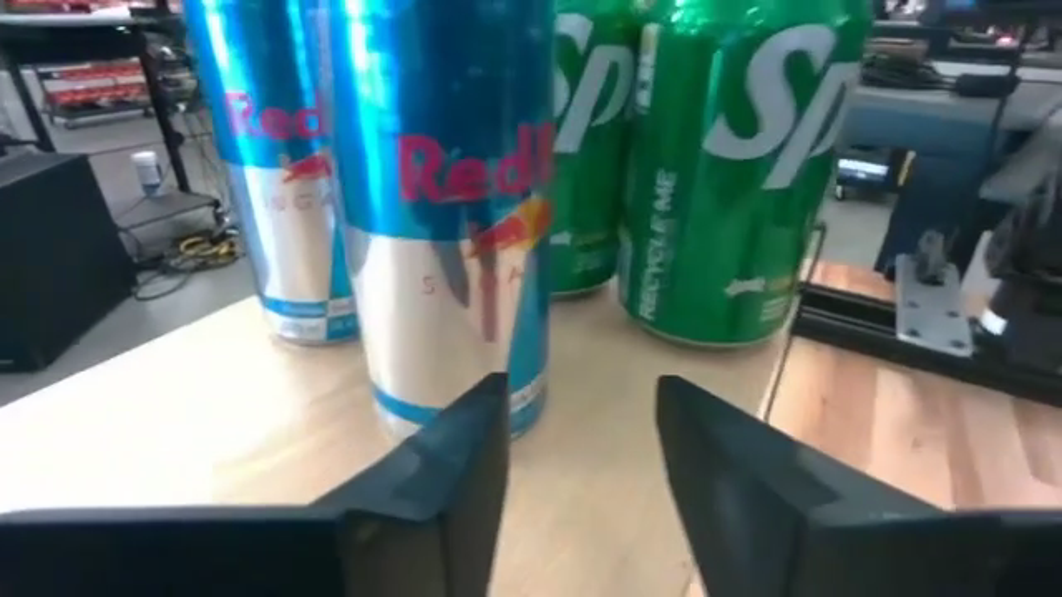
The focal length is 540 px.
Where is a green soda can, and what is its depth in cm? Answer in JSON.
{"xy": [747, 60], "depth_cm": 14.0}
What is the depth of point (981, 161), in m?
0.664
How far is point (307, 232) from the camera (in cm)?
17.0
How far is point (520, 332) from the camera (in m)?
0.139
